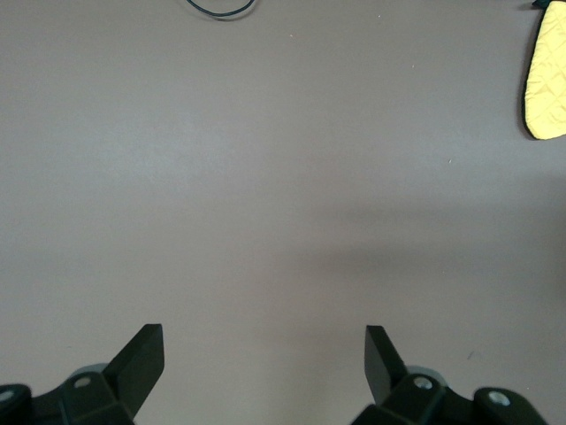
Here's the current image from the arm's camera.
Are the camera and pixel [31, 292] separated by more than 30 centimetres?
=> yes
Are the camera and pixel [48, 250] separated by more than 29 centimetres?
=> yes
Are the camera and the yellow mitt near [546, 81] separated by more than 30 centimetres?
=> yes
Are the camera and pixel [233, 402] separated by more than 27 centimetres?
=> yes
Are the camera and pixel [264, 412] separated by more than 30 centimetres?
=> yes
